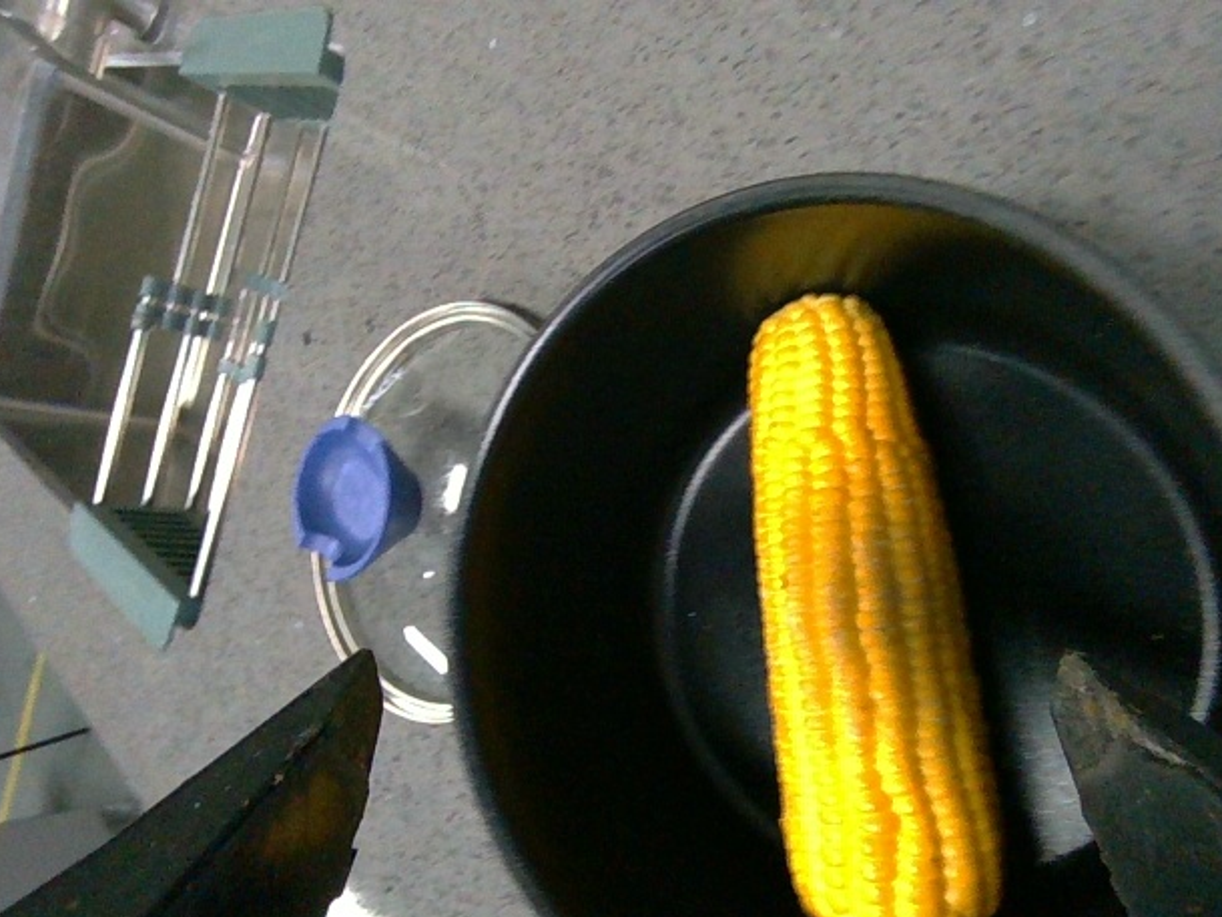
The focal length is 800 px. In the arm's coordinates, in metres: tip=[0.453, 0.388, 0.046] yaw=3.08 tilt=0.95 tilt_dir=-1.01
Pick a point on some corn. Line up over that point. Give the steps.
Corn: pixel (861, 623)
Spot straight below the gripper: (955, 664)
Gap right in the image: about -0.017 m
Gap up in the image: about 0.009 m
Image right, in the arm's axes = (cos(yaw), sin(yaw)) = (cos(3.08), sin(3.08)) = (-0.998, 0.062)
Image up, in the arm's axes = (-sin(yaw), cos(yaw)) = (-0.062, -0.998)
Move = gap right * image right + gap up * image up = -0.017 * (-0.998, 0.062) + 0.009 * (-0.062, -0.998) = (0.016, -0.010) m
Target = tip + move = (0.453, 0.388) + (0.016, -0.010) = (0.469, 0.378) m
Length of the move = sqrt(0.016^2 + (-0.010)^2) = 0.019 m
Lined up before the move (within 0.02 m)? 0.019 < 0.02, so yes
